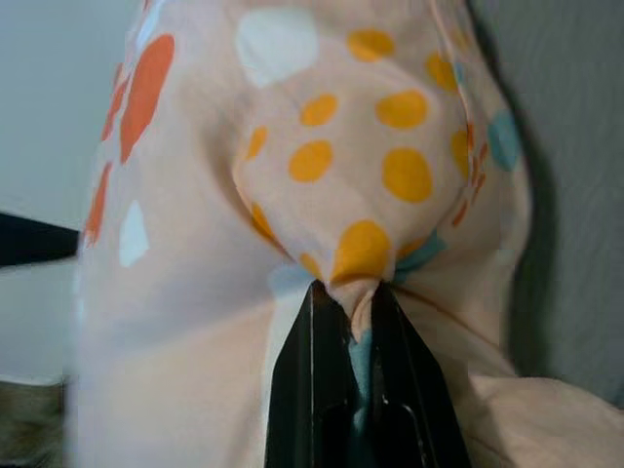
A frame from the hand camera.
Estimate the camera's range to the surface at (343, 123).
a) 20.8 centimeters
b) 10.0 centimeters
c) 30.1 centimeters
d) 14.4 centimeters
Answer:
b
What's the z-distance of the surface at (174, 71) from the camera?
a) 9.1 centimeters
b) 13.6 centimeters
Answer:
b
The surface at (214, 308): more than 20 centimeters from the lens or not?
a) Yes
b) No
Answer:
b
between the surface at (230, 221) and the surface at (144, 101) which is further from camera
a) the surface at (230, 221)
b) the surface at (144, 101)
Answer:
b
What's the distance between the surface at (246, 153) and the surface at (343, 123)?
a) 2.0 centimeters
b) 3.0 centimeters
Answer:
b
